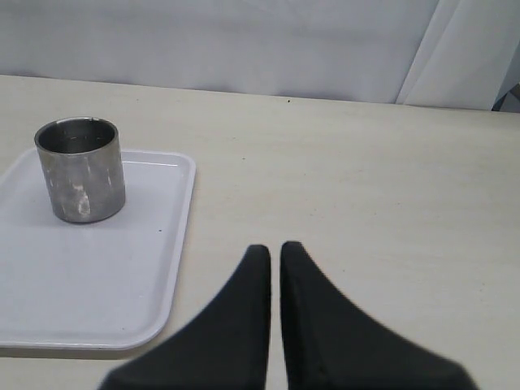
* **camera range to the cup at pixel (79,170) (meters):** 0.37
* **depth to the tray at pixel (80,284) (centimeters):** 34
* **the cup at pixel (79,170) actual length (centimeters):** 11
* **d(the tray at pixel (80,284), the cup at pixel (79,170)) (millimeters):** 104
